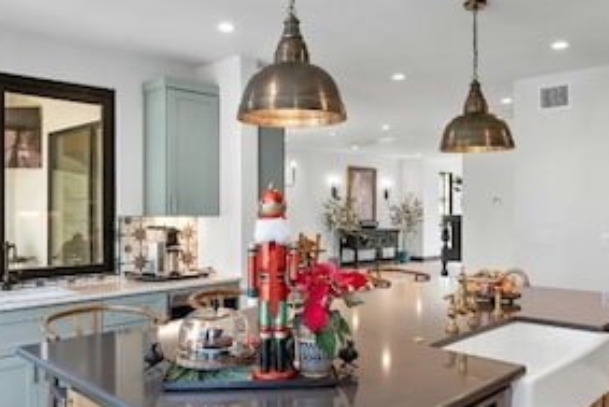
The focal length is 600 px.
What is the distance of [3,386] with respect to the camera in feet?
10.8

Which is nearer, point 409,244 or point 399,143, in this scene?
point 399,143

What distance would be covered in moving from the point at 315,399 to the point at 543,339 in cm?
151

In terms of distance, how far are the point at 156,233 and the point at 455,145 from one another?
90.1 inches

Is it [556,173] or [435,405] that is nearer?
[435,405]

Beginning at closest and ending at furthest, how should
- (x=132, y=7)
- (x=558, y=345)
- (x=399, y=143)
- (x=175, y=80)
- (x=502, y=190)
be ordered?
1. (x=558, y=345)
2. (x=132, y=7)
3. (x=175, y=80)
4. (x=502, y=190)
5. (x=399, y=143)

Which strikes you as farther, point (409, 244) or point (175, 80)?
point (409, 244)

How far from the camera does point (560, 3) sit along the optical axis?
3.47 m

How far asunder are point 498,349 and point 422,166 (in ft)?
39.7

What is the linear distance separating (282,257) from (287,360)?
303 mm

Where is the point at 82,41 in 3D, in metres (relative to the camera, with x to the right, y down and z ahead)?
(-1.56, -1.13, 4.17)

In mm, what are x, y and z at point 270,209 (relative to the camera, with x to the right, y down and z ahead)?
(-95, 17, 1641)

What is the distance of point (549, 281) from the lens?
5.41 m

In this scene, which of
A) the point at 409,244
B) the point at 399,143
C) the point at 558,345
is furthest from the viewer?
the point at 409,244

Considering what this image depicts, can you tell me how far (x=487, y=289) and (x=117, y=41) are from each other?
2.99m

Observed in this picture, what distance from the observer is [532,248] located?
18.2ft

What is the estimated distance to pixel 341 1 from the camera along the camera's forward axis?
339cm

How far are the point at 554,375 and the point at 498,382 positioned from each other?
12.0 inches

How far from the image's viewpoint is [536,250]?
5511 millimetres

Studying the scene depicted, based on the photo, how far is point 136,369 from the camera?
184cm

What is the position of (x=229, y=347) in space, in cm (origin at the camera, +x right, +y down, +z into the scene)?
(-23, 43, 179)

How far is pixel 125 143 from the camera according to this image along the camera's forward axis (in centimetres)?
448

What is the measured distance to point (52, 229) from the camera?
418 centimetres
